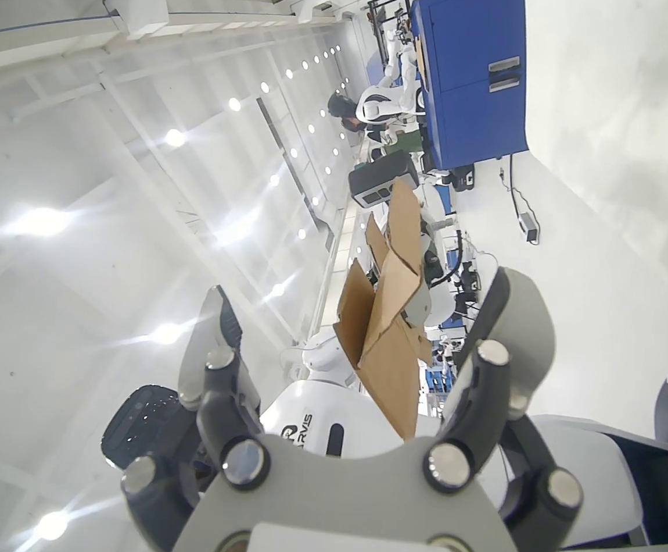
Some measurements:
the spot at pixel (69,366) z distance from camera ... 2.8 m
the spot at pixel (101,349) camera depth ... 3.0 m
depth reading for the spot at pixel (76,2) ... 3.2 m
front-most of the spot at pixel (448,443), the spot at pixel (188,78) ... the spot at pixel (448,443)
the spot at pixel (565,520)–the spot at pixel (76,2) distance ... 5.9 m
